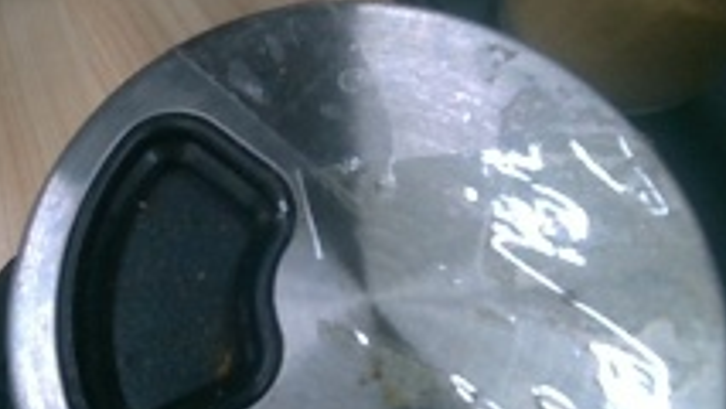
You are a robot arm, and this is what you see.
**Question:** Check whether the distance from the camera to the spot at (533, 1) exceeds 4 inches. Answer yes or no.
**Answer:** yes

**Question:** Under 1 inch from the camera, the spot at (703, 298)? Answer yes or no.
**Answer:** no

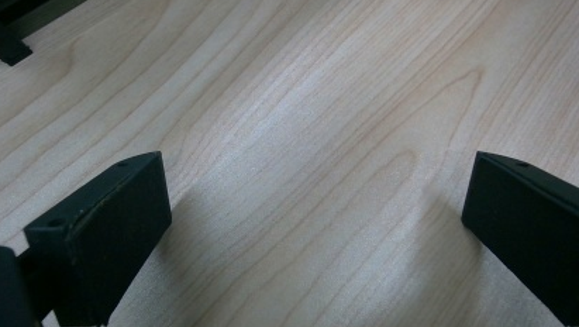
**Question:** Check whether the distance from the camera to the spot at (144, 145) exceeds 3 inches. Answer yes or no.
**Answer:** yes

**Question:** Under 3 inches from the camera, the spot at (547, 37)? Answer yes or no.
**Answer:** no

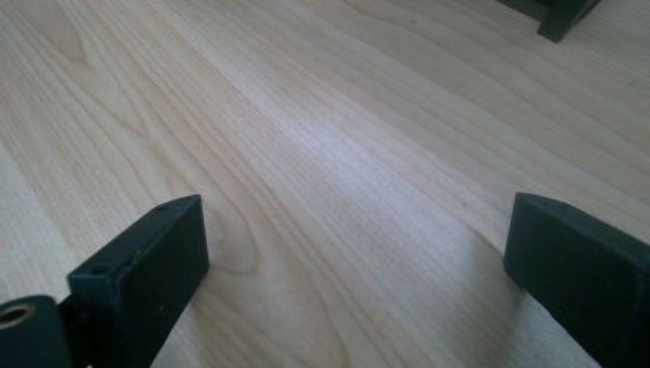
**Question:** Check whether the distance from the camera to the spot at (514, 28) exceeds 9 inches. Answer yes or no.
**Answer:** no

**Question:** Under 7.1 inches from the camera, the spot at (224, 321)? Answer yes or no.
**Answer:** yes

